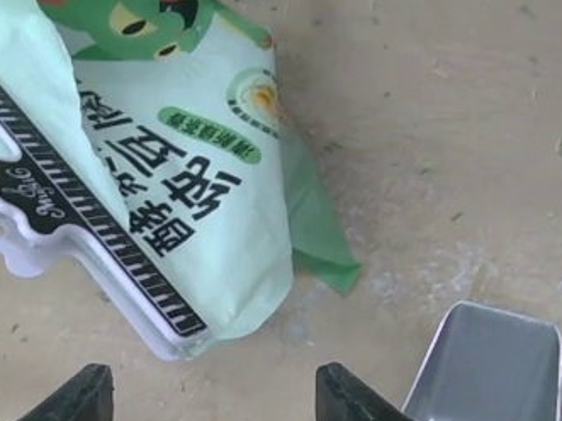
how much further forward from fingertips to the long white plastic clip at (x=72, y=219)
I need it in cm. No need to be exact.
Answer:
9 cm
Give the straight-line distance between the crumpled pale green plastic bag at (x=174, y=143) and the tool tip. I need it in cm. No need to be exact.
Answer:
17 cm
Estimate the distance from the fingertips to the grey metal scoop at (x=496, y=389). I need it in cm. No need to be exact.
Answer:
24 cm
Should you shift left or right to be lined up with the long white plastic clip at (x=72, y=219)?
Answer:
Left
